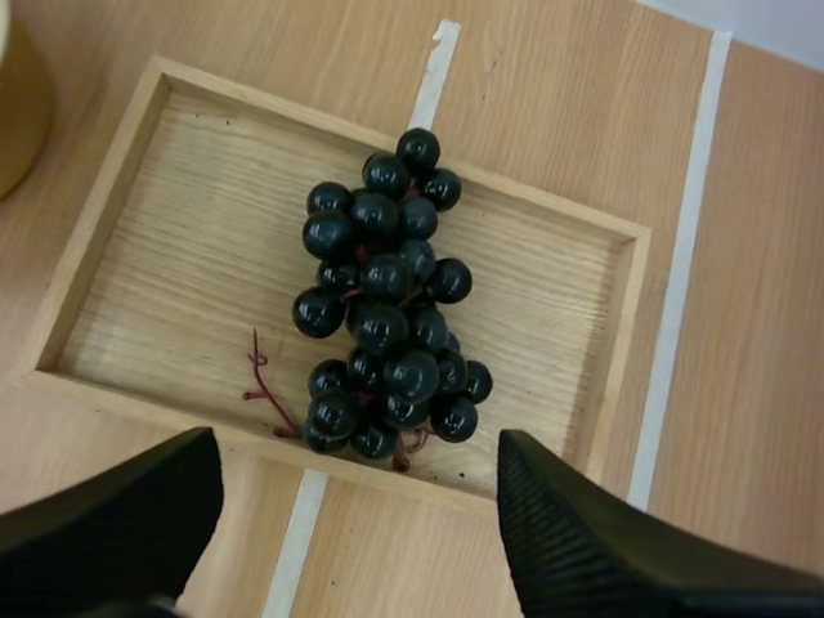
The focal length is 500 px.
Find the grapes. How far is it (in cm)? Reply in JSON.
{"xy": [385, 310], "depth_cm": 18.6}
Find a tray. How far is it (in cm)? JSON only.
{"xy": [168, 258], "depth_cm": 23.6}
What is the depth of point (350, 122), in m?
0.243
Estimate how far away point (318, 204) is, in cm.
21.3
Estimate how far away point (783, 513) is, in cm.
27.3
